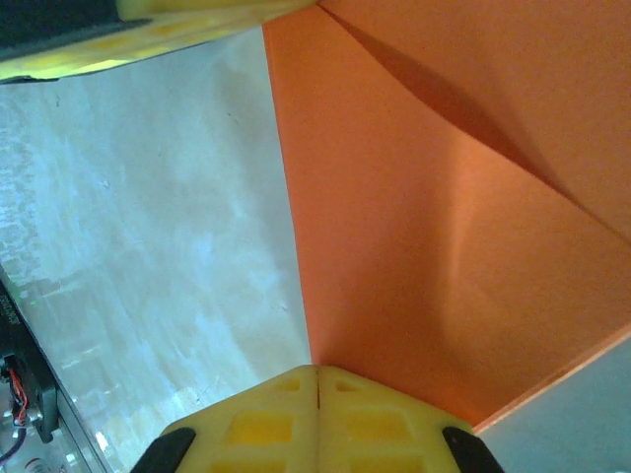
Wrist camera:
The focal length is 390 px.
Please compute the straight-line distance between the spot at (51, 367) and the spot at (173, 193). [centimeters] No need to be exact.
24 centimeters
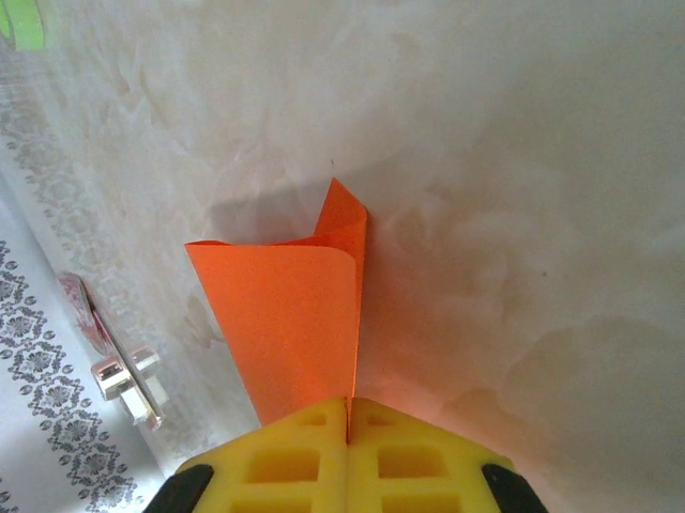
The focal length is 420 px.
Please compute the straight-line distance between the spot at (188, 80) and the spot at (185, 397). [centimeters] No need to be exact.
24 centimeters
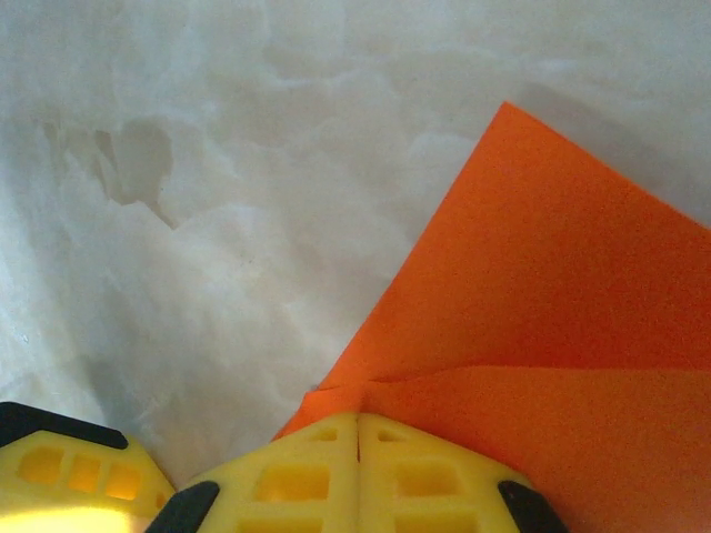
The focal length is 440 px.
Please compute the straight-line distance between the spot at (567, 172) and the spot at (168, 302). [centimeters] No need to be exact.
11 centimeters
